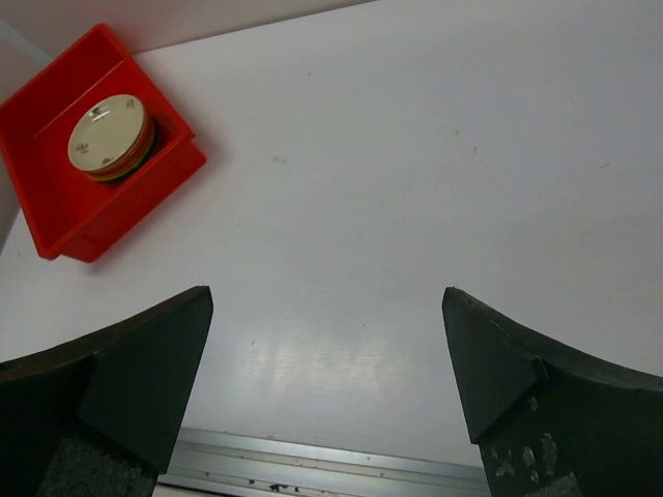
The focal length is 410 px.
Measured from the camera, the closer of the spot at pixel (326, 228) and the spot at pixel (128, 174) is the spot at pixel (326, 228).
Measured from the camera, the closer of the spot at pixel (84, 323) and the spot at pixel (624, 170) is the spot at pixel (624, 170).
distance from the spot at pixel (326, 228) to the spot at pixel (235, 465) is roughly 309 millimeters
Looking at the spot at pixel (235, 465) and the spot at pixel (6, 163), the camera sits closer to the spot at pixel (235, 465).
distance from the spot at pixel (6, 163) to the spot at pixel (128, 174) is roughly 232 millimeters
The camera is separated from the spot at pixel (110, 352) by 86 millimeters.
